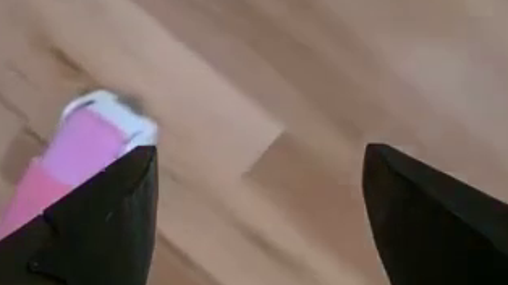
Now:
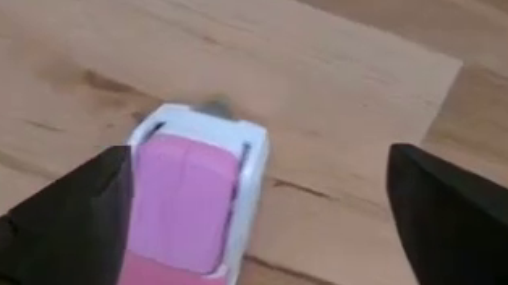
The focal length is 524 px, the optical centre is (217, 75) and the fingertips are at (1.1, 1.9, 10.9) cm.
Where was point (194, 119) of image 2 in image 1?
[115, 105]
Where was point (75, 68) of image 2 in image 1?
[51, 45]
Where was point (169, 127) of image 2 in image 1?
[96, 105]
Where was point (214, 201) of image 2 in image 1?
[101, 158]
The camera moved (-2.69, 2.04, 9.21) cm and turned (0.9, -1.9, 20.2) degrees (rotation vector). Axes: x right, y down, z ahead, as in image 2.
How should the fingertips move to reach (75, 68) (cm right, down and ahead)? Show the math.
In image 1: (51, 45)
Lens distortion: small
Corrected for the turn = (51, 45) rotated by (-0.9, 1.9, -20.2) degrees = (71, 109)
Disparity in y = 109 − 68 = 41 px
Pixels from centre = 109 − 75 = 34 px
Depth = (focal length × move down − pixels from centre × move ahead) ÷ disparity = (524 × 2.04 − 34 × 9.21) ÷ 41 = (1068.96 − 313.14) ÷ 41 = 755.82 ÷ 41 = 18.4 cm
Right of the camera = (x − centre x) × depth ÷ focal length = (75 − 217) × 18.4 ÷ 524 = -5.0 cm
Down from the camera = (y − centre y) × depth ÷ focal length = (68 − 75) × 18.4 ÷ 524 = -0.2 cm
From the fingertips = (right, down, depth) − fingertips = (-5.0, -0.2, 18.4) − (1.1, 1.9, 10.9) = (-6.1, -2.1, 7.5) cm
Between the fingers? no
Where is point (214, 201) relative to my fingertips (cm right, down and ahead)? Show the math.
In image 1: (101, 158)
Lens distortion: small
Corrected for the turn = (101, 158) rotated by (-0.9, 1.9, -20.2) degrees = (155, 198)
Disparity in x = 155 − 214 = -59 px
Pixels from centre = 155 − 217 = -62 px
Depth = (focal length × move right − pixels from centre × move ahead) ÷ disparity = (524 × (-2.69) − (-62) × 9.21) ÷ (-59) = (-1409.56 − (-571.02)) ÷ (-59) = -838.54 ÷ (-59) = 14.2 cm
Right of the camera = (x − centre x) × depth ÷ focal length = (214 − 217) × 14.2 ÷ 524 = -0.1 cm
Down from the camera = (y − centre y) × depth ÷ focal length = (201 − 75) × 14.2 ÷ 524 = 3.4 cm
From the fingertips = (right, down, depth) − fingertips = (-0.1, 3.4, 14.2) − (1.1, 1.9, 10.9) = (-1.2, 1.5, 3.3) cm
Between the fingers? no
